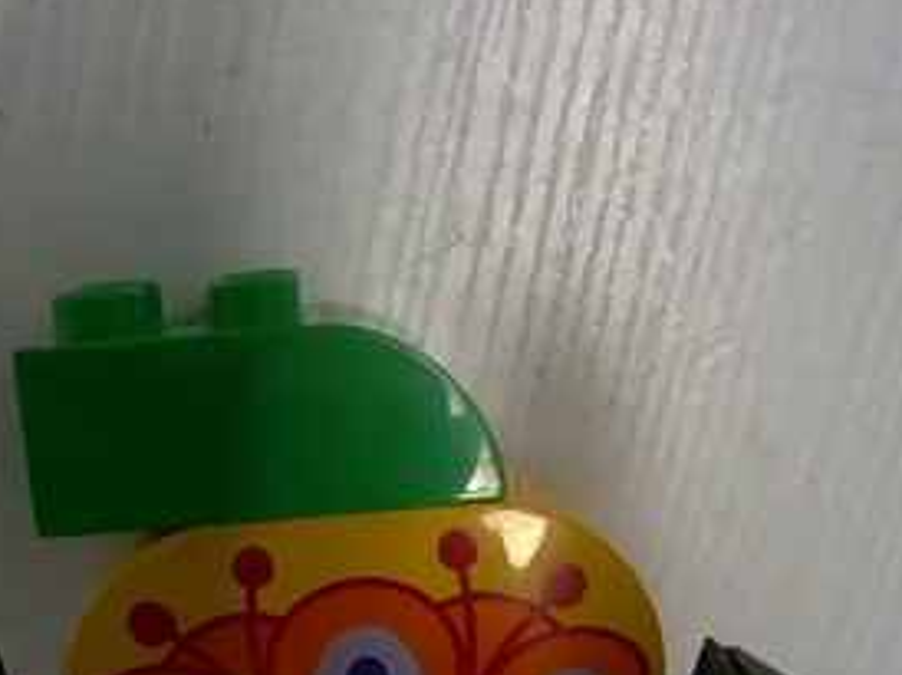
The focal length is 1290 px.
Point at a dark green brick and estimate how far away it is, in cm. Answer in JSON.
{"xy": [251, 396], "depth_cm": 12.8}
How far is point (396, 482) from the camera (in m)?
0.13
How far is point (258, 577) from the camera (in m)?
0.13
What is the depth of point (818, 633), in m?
0.17
